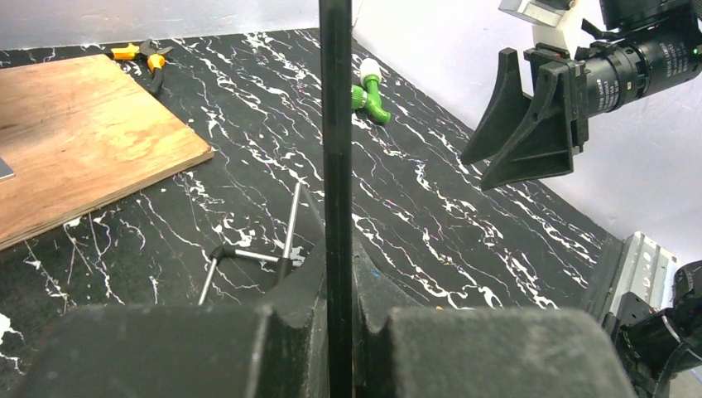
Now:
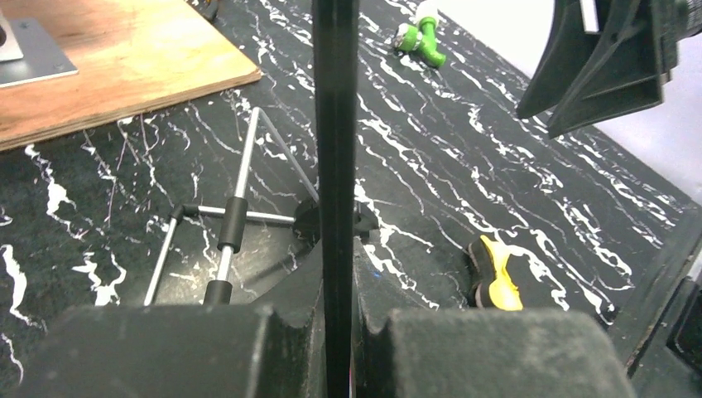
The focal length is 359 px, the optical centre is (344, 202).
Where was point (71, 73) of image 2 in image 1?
[7, 176]
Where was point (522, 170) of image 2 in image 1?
[467, 225]
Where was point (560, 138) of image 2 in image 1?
[497, 188]
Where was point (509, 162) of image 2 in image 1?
[455, 219]
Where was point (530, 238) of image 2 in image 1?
[479, 296]
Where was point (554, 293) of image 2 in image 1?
hidden
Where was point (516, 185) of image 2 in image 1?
[463, 242]
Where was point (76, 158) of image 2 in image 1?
[19, 276]
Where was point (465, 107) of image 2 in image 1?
[412, 164]
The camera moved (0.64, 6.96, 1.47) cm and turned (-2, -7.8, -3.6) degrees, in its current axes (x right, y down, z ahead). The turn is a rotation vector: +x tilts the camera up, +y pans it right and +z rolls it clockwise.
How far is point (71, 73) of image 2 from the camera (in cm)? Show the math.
In image 1: (7, 176)
Lens distortion: small
With the camera's turn undone = (7, 176) rotated by (2, 7.8, 3.6) degrees = (90, 149)
Parallax in y = 149 - 73 = 76 px
Pixels from centre = 149 - 202 = -53 px
Depth = (focal length * move down - pixels from centre * move ahead) / parallax = (359 * 6.96 - (-53) * 1.47) / 76 = (2498.64 - (-77.91)) / 76 = 2576.55 / 76 = 33.9 cm
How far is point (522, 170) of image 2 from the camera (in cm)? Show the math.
In image 1: (467, 225)
Lens distortion: small
With the camera's turn undone = (467, 225) rotated by (2, 7.8, 3.6) degrees = (523, 223)
Parallax in y = 223 - 170 = 53 px
Pixels from centre = 223 - 202 = 21 px
Depth = (focal length * move down - pixels from centre * move ahead) / parallax = (359 * 6.96 - 21 * 1.47) / 53 = (2498.64 - 30.87) / 53 = 2467.77 / 53 = 46.6 cm
